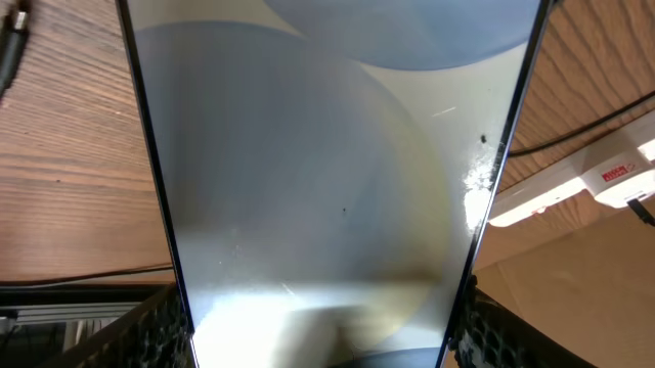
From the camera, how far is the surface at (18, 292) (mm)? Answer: approx. 296 mm
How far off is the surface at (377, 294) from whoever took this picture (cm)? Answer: approx. 8.8 cm
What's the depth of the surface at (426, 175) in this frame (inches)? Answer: approx. 2.9 in
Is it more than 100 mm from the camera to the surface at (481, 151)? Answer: no
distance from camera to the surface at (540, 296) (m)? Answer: approx. 0.677 m
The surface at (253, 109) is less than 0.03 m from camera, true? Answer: no
